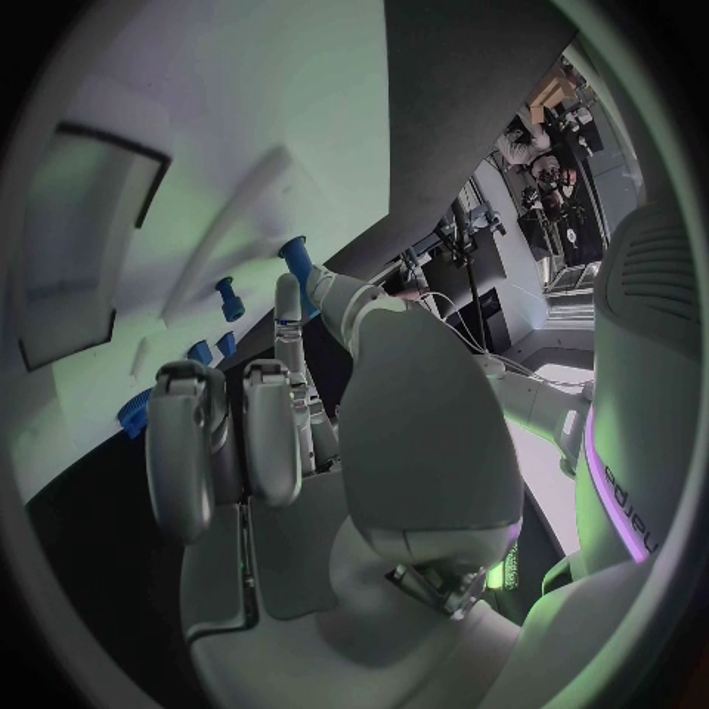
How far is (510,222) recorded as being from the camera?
82.07 inches

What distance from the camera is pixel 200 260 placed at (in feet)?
0.245

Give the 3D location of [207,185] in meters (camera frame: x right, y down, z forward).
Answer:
(-0.050, -0.048, 0.050)

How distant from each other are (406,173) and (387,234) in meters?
0.150

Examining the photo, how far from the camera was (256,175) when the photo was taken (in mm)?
61

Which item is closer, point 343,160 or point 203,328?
point 343,160

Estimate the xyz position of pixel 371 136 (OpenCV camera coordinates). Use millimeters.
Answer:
(12, -89, 78)

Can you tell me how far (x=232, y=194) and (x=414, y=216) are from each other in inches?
11.68

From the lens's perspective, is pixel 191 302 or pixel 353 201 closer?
pixel 191 302

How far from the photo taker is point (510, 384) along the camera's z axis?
357 millimetres

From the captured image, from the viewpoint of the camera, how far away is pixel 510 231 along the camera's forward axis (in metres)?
2.125

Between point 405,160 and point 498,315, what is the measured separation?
337.2 centimetres

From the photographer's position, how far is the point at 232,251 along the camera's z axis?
86 millimetres

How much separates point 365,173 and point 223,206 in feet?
0.287

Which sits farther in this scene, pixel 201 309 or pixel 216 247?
pixel 201 309

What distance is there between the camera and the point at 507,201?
6.575 ft

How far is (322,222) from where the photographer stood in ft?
0.425

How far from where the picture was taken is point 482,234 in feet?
3.643

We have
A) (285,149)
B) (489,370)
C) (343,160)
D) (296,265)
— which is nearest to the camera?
(285,149)

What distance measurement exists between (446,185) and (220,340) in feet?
1.055

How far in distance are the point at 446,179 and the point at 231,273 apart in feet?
0.851

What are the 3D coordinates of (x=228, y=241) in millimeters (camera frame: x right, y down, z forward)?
(-57, -43, 78)

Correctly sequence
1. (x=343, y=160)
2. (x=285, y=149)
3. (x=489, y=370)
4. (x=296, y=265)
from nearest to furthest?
(x=285, y=149) → (x=343, y=160) → (x=296, y=265) → (x=489, y=370)
